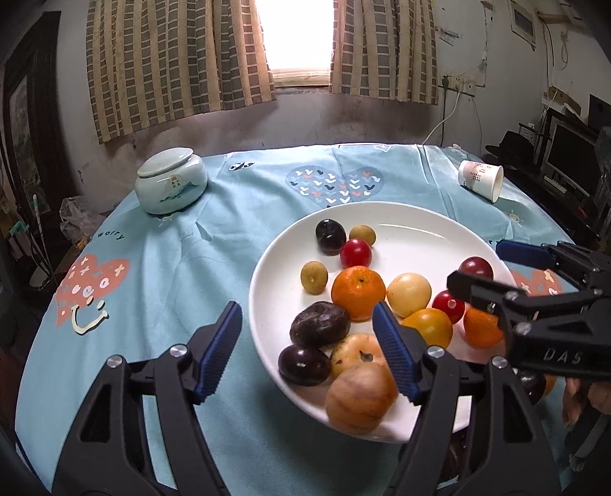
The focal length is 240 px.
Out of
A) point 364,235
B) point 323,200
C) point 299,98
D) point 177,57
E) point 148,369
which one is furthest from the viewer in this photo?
point 299,98

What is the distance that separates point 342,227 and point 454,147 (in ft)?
1.76

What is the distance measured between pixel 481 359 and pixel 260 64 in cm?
98.7

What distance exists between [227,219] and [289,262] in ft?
0.44

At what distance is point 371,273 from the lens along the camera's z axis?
7.22 inches

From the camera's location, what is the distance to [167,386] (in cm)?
5.4

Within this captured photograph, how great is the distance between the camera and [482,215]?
0.30 m

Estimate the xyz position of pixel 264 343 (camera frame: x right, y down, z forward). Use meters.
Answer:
(-0.028, 0.065, 0.151)

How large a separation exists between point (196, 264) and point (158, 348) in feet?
0.36

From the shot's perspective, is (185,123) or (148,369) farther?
(185,123)

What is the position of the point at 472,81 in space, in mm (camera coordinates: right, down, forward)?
(828, -816, 719)

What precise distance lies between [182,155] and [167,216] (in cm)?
10.6

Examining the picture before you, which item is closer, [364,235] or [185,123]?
[364,235]

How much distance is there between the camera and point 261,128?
2.920 feet

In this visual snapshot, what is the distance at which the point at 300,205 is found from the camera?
33.3cm

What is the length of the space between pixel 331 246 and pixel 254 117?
85.4cm

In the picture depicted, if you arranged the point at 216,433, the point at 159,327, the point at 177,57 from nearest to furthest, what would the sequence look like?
the point at 216,433 < the point at 159,327 < the point at 177,57

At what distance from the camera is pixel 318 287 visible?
202mm

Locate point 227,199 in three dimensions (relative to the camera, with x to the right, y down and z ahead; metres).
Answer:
(-0.124, -0.077, 0.358)

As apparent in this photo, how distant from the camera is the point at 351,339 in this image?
144 mm

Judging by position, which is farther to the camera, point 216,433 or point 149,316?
point 149,316

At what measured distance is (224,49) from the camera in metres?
0.59

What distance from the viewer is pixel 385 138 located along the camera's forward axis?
3.099 ft
